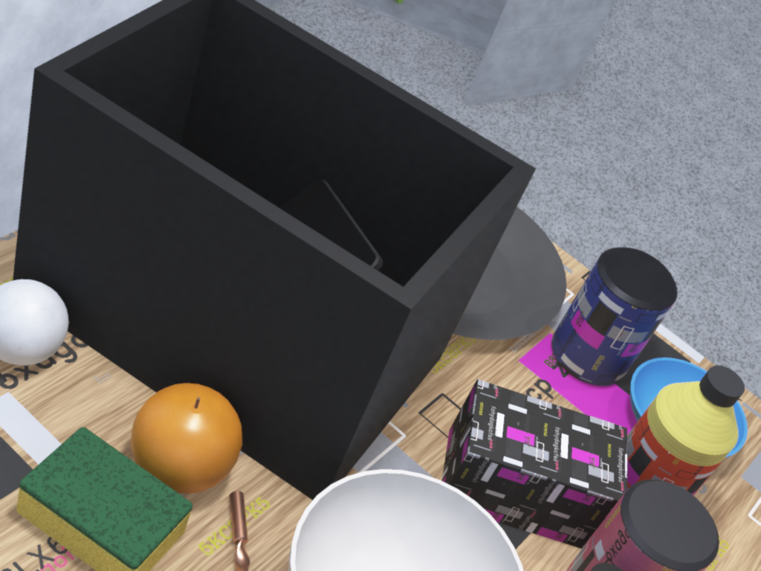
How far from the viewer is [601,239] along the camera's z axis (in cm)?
263.2

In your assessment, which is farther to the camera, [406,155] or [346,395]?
[406,155]

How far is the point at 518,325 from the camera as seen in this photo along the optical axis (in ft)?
3.38

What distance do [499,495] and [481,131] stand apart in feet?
6.57

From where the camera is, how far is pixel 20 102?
122.6 cm

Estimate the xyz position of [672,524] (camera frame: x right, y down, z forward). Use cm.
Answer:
(20.3, 16.6, 79.4)

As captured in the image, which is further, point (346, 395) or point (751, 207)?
point (751, 207)

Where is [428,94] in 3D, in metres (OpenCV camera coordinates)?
(0.119, -0.474, 2.840)

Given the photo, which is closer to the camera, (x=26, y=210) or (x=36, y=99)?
(x=36, y=99)

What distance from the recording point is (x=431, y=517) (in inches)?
32.61

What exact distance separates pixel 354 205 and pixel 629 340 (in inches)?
10.41

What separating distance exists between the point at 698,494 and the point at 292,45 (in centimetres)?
50.3

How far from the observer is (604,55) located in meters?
3.23

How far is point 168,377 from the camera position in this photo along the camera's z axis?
0.86m

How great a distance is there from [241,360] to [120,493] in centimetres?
12.2

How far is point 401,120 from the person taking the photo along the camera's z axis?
87.0cm

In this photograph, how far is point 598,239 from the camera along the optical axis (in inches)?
103.57
